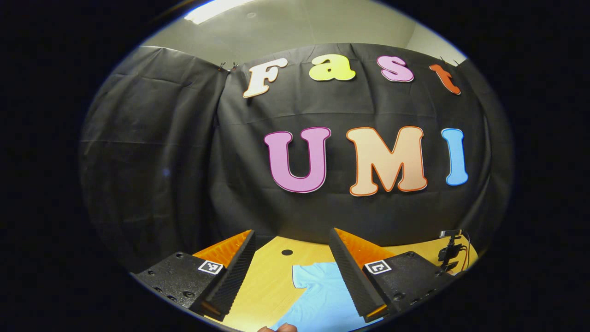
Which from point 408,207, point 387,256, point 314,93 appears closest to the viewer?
point 387,256

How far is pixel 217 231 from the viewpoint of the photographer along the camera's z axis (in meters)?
0.75

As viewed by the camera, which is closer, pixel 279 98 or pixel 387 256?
pixel 387 256

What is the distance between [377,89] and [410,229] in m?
0.74

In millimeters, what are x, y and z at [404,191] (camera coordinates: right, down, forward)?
(428, 98, 457)

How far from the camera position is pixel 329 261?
0.48 m

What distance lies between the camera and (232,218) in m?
0.74

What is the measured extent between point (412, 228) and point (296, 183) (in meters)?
0.59

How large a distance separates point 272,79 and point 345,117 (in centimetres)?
54.4

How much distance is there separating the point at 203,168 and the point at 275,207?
18.61 inches

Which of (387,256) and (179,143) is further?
(179,143)

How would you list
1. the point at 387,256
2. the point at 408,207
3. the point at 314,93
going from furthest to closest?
the point at 314,93, the point at 408,207, the point at 387,256

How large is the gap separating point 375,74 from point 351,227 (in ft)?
2.79

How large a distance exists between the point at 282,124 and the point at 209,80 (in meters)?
0.81

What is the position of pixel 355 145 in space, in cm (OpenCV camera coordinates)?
(23.4, -10.1, 52.7)

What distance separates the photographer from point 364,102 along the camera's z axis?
0.53m

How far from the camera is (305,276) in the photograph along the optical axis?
0.40m

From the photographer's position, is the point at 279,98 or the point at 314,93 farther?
the point at 279,98

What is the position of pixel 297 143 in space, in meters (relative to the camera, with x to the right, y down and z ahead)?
(0.014, -0.125, 0.614)

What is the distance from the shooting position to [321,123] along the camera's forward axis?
0.59 metres

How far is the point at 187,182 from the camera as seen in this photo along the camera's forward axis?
621 millimetres

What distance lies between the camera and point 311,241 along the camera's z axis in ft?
2.16

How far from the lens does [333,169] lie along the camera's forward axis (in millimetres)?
563
